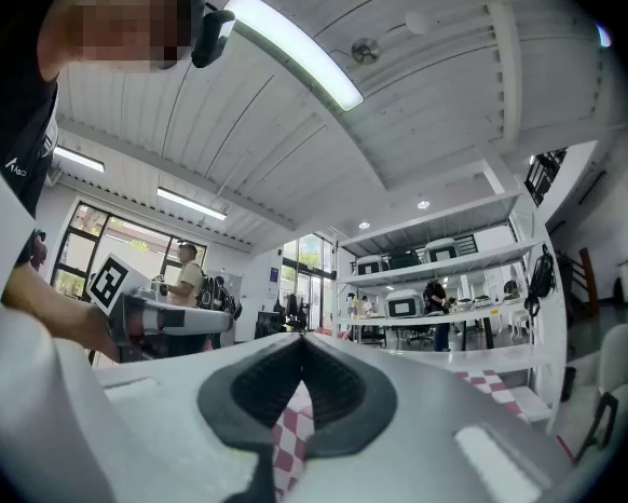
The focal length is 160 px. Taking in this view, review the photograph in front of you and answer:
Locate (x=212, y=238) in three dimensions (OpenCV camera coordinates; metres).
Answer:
(-2.694, -0.367, 3.841)

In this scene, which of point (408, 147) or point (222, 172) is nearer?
point (408, 147)

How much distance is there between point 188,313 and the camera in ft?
0.487

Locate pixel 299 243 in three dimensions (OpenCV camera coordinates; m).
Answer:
(-0.548, -0.307, 6.115)

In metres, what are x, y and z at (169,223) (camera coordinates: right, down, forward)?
(-3.527, -0.698, 3.134)

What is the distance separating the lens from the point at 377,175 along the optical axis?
2001 mm

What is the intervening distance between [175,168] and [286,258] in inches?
168.49

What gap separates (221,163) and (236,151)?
1.157ft

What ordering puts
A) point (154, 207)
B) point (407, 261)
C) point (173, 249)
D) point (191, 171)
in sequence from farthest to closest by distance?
point (173, 249), point (154, 207), point (191, 171), point (407, 261)

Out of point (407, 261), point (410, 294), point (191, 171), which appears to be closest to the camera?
point (410, 294)

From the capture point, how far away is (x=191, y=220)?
3454mm

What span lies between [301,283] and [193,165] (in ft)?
16.415

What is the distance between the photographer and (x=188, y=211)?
3.075 metres

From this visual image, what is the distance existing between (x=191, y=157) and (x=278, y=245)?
2710mm

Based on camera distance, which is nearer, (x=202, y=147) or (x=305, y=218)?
(x=202, y=147)

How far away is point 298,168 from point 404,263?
6.107ft

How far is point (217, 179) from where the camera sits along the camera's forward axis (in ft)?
7.522

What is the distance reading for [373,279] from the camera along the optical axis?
62.10 inches

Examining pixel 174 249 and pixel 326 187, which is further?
pixel 174 249

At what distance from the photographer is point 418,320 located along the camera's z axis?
114.6cm

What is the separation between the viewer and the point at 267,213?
10.105ft

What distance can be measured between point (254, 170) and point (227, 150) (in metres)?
0.484

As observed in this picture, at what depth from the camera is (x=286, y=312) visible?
5041 millimetres
